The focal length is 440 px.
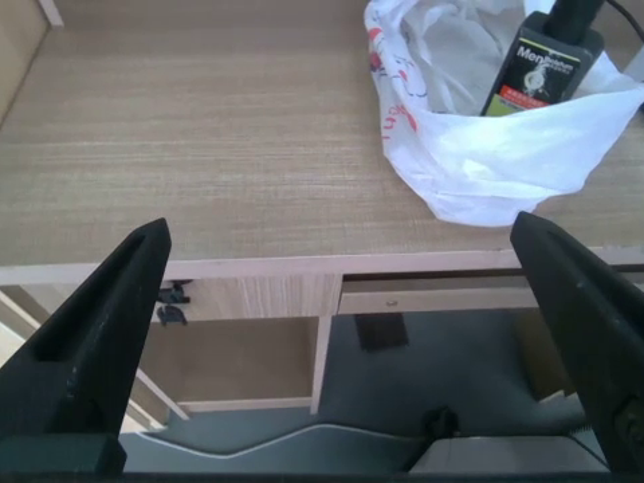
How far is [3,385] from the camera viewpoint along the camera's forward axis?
0.071 m

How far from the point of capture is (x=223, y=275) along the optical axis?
346 millimetres

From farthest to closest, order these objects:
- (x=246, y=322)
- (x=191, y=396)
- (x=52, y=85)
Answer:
1. (x=246, y=322)
2. (x=191, y=396)
3. (x=52, y=85)

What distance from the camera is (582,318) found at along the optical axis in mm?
98

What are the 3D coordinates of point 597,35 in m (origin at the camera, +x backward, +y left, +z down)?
(-0.357, -0.215, -0.161)

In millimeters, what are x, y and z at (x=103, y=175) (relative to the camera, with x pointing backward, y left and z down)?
(-372, 188, -57)

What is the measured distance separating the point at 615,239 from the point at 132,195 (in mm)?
401

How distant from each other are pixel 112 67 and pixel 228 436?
0.740 meters

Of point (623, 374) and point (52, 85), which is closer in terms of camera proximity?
point (623, 374)

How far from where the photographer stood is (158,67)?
45.9cm

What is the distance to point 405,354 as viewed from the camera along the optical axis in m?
1.019

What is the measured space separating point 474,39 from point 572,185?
227 mm

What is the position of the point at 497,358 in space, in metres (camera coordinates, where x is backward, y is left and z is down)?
(-1.027, -0.402, 0.271)

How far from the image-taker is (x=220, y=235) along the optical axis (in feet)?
1.130

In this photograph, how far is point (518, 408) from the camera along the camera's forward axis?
38.14 inches

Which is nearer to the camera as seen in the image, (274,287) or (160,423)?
(274,287)

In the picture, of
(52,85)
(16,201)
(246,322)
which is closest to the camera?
(16,201)

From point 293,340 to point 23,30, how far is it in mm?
677

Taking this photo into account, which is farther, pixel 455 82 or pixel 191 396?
pixel 191 396

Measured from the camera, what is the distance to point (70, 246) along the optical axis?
0.331 meters

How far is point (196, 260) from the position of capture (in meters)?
0.331

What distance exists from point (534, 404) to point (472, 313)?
233 millimetres

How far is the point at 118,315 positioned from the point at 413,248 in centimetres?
28.4
